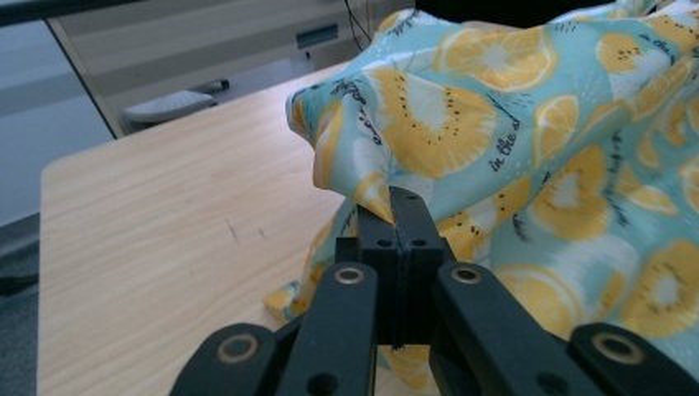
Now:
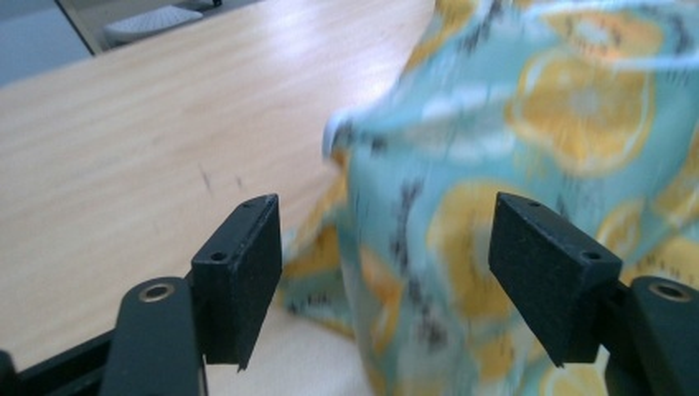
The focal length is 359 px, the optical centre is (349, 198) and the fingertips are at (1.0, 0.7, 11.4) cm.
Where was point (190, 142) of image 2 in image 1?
[217, 201]
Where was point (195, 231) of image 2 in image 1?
[226, 273]
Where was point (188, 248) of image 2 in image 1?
[220, 287]
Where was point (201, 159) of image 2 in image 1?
[228, 215]
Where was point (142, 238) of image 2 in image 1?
[180, 280]
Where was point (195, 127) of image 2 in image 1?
[221, 189]
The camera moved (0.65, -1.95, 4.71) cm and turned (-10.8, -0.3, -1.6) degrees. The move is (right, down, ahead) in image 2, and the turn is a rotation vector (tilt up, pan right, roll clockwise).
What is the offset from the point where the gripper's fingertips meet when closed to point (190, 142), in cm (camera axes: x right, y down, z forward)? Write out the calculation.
In image 1: (217, 201)
Lens distortion: small
Corrected for the turn = (217, 201) rotated by (10.8, 0.3, 1.6) degrees = (218, 129)
Parallax in x = 218 - 190 = 28 px
Pixels from centre = 218 - 349 = -131 px
Depth = (focal length * move right - pixels from centre * move ahead) / parallax = (359 * 0.65 - (-131) * 4.71) / 28 = (233.35 - (-617.01)) / 28 = 850.36 / 28 = 30.4 cm
Right of the camera = (x - centre x) * depth / focal length = (190 - 349) * 30.4 / 359 = -13.5 cm
Down from the camera = (y - centre y) * depth / focal length = (142 - 198) * 30.4 / 359 = -4.7 cm
Offset = (right, down, depth) - fingertips = (-13.5, -4.7, 30.4) - (1.0, 0.7, 11.4) = (-14.5, -5.4, 19.0) cm
Would the fingertips close on that exact spot? no
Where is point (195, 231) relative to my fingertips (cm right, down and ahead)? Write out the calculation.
In image 1: (226, 273)
Lens distortion: small
Corrected for the turn = (226, 273) rotated by (10.8, 0.3, 1.6) degrees = (229, 201)
Parallax in x = 229 - 195 = 34 px
Pixels from centre = 229 - 349 = -120 px
Depth = (focal length * move right - pixels from centre * move ahead) / parallax = (359 * 0.65 - (-120) * 4.71) / 34 = (233.35 - (-565.2)) / 34 = 798.55 / 34 = 23.5 cm
Right of the camera = (x - centre x) * depth / focal length = (195 - 349) * 23.5 / 359 = -10.1 cm
Down from the camera = (y - centre y) * depth / focal length = (231 - 198) * 23.5 / 359 = 2.2 cm
Offset = (right, down, depth) - fingertips = (-10.1, 2.2, 23.5) - (1.0, 0.7, 11.4) = (-11.1, 1.5, 12.1) cm
Would the fingertips close on that exact spot? no
